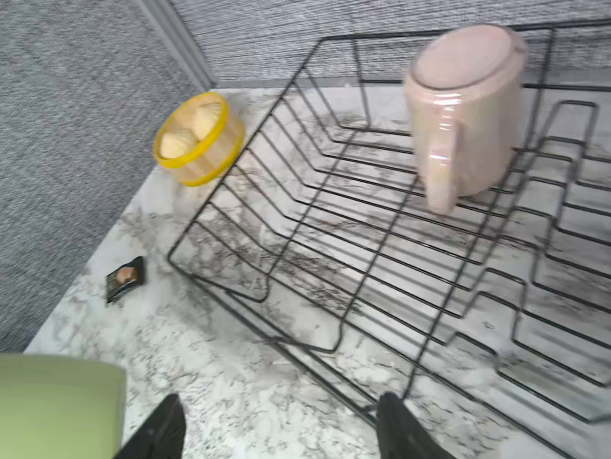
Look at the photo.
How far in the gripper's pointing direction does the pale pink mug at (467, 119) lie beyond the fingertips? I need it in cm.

19.3 centimetres

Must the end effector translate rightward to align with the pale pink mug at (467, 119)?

Yes

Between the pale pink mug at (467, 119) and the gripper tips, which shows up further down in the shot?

The gripper tips

